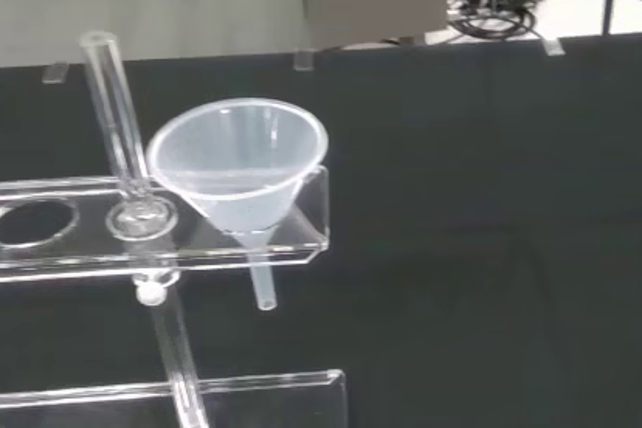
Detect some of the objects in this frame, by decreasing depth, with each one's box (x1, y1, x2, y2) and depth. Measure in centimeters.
1. clear plastic funnel: [147, 99, 329, 309], 51.8 cm
2. clear glass tube: [79, 31, 150, 200], 44.9 cm

